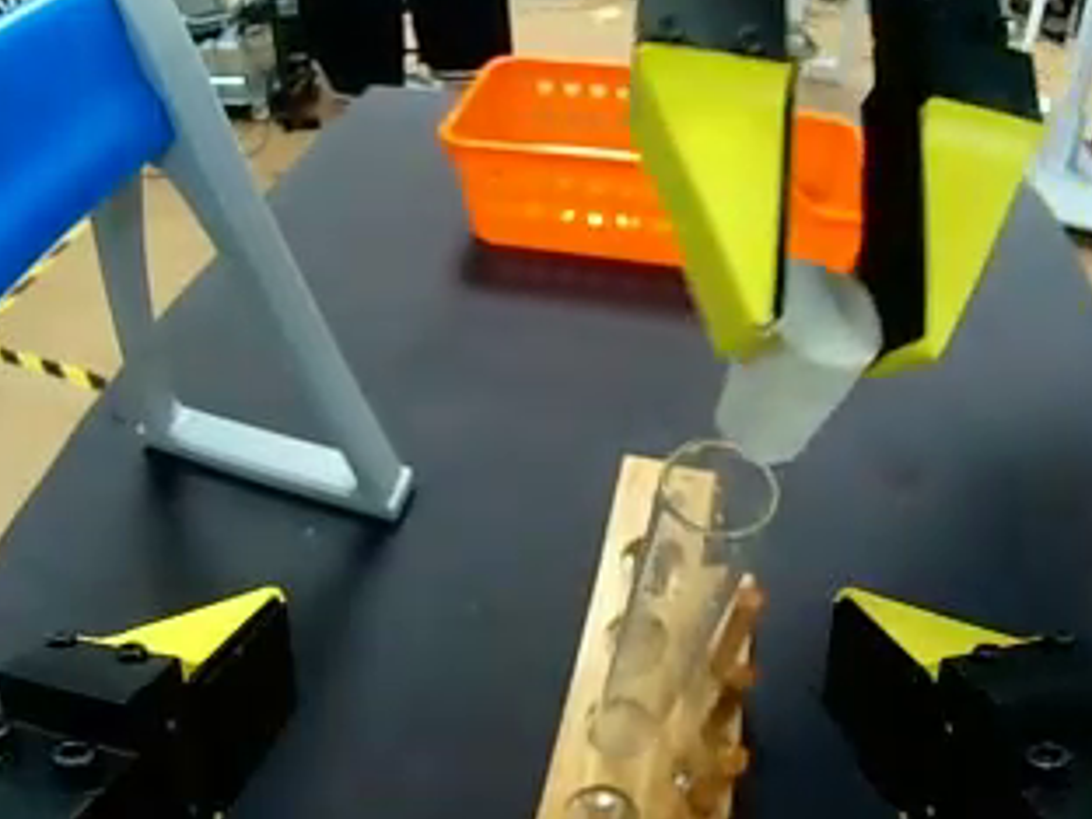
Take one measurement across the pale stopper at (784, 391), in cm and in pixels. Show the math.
Physical size ~ 3.0 cm
Edge pixels: (747, 457), (849, 278)
Size in pixels = sqrt((849 - 747)**2 + (457 - 278)**2) = 206 px
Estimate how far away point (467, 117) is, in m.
0.499
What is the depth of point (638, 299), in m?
0.479
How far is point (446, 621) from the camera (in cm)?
31.4
